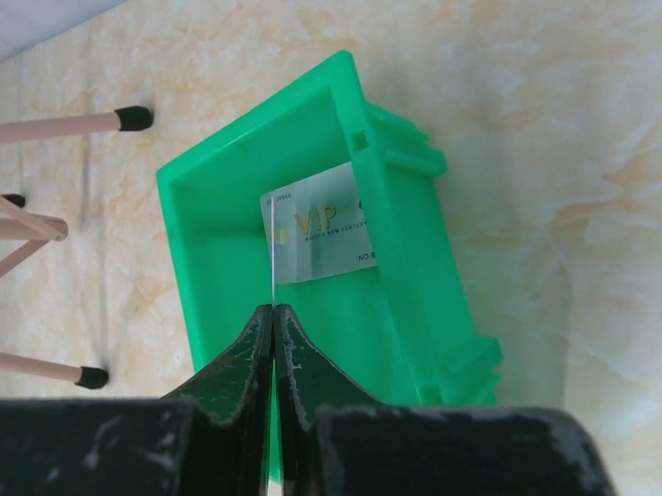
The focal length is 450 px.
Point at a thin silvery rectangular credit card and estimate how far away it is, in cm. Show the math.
Pixel: (321, 233)
Opposite edges: (305, 179), (326, 276)
Apparent size = sqrt((326 - 305)^2 + (276 - 179)^2) = 99 px
Real size ≈ 5.4 cm
Depth = focal length * real size / apparent size = 450 * 5.4 / 99 = 24.5 cm
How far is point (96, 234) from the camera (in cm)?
42.0
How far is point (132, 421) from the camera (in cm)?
3.2
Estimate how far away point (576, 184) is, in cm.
18.3
